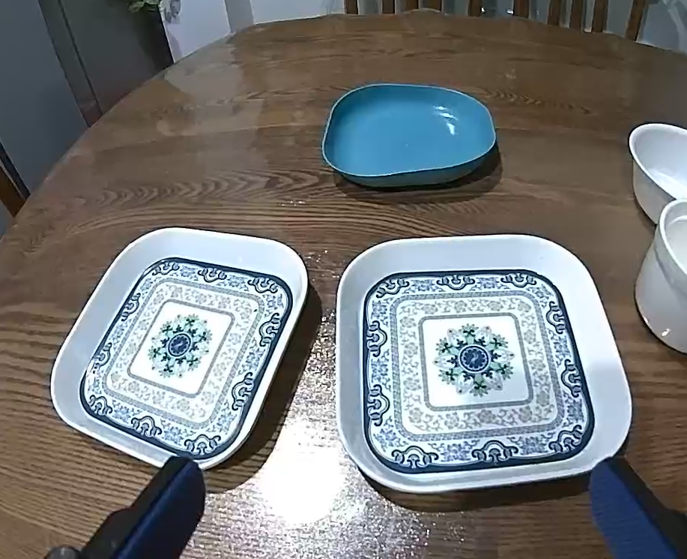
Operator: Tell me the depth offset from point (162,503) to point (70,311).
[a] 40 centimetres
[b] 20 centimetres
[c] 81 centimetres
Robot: [b]
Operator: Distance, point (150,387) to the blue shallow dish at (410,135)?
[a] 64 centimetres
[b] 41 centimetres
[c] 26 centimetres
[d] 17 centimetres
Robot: [c]
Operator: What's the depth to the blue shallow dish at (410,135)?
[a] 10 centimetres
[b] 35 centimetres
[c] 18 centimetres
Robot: [b]
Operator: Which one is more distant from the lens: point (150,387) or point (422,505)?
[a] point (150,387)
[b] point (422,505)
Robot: [a]
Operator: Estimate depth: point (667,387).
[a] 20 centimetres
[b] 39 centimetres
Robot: [a]
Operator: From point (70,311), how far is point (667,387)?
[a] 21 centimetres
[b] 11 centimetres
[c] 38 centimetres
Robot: [c]
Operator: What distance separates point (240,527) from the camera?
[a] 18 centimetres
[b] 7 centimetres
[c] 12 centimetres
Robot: [a]
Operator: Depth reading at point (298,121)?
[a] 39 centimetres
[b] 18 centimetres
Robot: [a]
